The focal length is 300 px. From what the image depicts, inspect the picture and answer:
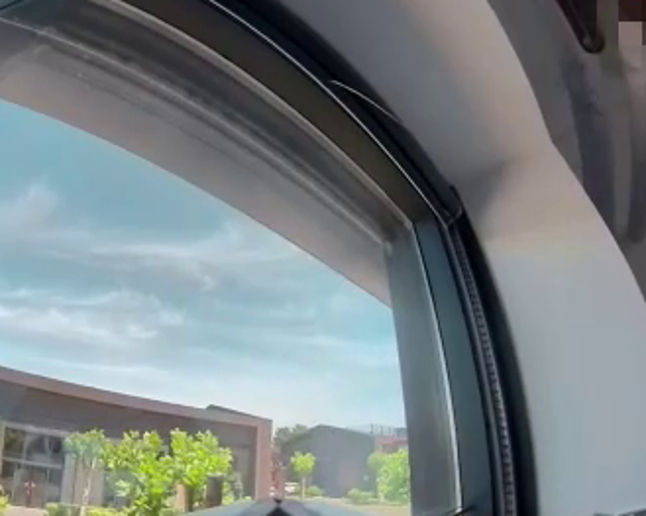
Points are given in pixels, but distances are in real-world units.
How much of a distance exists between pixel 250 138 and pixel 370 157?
0.216 m

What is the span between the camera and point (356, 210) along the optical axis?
2.153 feet

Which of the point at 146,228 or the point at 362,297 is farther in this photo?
the point at 362,297

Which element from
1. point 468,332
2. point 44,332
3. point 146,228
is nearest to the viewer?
point 44,332

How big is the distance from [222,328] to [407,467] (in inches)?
16.27

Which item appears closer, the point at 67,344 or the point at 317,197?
the point at 67,344

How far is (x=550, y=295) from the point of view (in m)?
0.491

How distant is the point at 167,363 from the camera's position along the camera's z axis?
28.1 centimetres

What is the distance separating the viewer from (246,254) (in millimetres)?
430

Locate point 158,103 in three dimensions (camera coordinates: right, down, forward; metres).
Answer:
(-0.237, -0.253, 0.417)

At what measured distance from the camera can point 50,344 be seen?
209mm

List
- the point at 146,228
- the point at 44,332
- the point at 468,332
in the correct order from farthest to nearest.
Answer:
the point at 468,332 → the point at 146,228 → the point at 44,332

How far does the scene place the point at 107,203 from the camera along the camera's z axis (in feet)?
1.044

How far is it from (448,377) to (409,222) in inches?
14.33

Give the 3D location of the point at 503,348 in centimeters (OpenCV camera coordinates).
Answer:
(32.9, 14.2, 48.4)

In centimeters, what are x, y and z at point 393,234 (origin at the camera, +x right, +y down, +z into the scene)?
(16.5, -5.8, 71.8)

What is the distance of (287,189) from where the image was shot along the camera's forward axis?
0.546 meters

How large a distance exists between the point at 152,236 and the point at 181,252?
0.042 m

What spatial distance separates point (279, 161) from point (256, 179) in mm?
65

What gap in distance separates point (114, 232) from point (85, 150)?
5.10 inches

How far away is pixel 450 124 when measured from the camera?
611 mm

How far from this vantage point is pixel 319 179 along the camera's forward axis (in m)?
0.595
